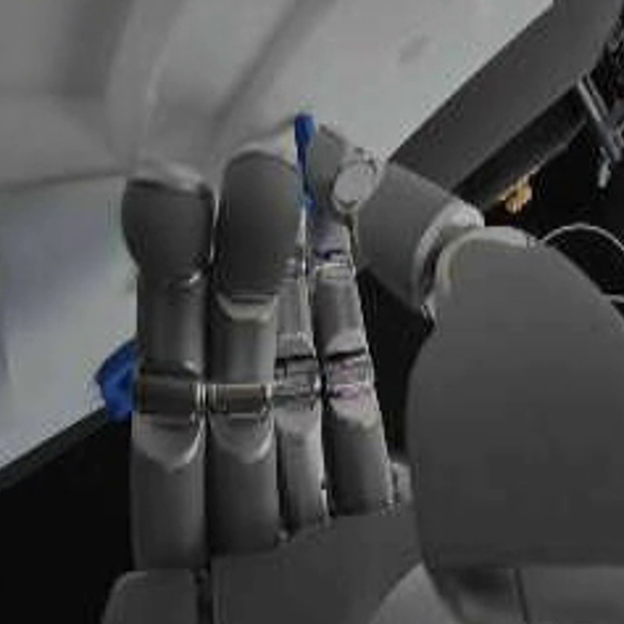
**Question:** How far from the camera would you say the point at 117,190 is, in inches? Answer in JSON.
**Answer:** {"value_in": 4.3}

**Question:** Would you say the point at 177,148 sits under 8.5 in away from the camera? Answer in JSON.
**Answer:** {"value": true}

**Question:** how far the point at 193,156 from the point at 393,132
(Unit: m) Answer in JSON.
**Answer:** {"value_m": 0.139}

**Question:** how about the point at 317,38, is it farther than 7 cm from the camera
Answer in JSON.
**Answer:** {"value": true}

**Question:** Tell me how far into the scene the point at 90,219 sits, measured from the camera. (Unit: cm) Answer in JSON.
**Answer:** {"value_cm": 10.9}

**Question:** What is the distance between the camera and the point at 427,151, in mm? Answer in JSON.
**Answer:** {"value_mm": 301}

